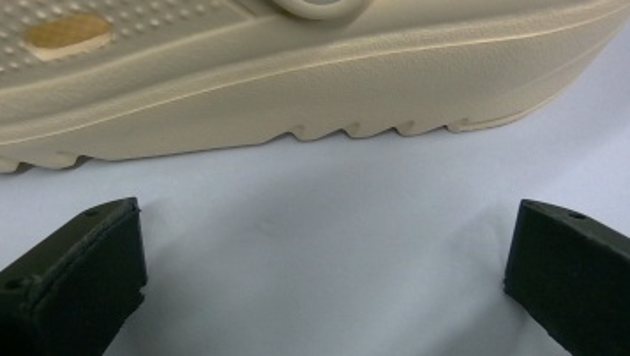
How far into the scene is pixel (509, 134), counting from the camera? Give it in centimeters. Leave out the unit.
13.6
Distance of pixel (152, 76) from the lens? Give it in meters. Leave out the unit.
0.093
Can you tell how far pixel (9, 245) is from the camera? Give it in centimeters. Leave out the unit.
9.9
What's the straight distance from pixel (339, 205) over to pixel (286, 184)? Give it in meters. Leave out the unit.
0.018
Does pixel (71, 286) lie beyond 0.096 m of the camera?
No.
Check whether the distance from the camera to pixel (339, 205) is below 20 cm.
Yes.
